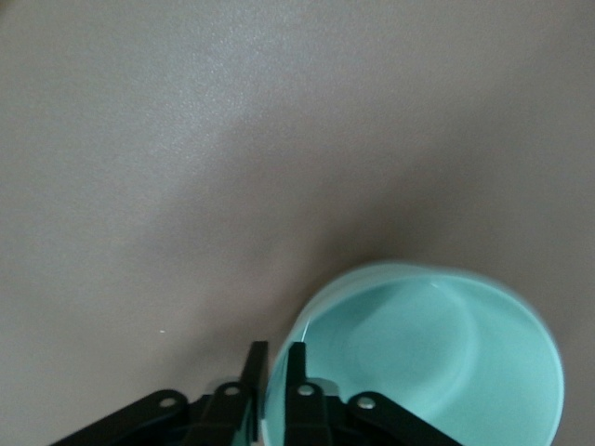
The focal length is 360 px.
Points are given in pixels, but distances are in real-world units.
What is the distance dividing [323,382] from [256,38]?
139 millimetres

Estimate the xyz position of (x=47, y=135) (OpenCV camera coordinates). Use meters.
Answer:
(-0.104, -0.038, 0.147)

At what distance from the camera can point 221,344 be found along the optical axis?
0.18 m

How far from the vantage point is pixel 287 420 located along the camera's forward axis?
0.10 metres

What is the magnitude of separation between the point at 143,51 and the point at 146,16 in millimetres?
13

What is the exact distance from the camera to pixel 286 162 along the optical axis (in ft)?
0.51

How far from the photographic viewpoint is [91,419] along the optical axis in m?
0.18

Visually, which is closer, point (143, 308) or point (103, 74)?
point (103, 74)

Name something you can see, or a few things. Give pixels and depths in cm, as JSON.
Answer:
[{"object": "bowl", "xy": [437, 352], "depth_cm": 18.4}]

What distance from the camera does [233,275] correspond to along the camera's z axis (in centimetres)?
16.7

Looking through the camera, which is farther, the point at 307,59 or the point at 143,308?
the point at 143,308

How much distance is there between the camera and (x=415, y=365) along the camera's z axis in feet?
0.61

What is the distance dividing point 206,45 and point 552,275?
0.19m

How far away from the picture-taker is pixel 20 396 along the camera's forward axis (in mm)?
180

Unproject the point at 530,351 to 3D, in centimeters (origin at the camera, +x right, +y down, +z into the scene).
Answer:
(10.4, 5.7, 16.2)

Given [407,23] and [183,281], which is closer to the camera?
[407,23]

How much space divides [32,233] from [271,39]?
133 mm

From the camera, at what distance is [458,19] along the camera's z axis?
14.3 cm
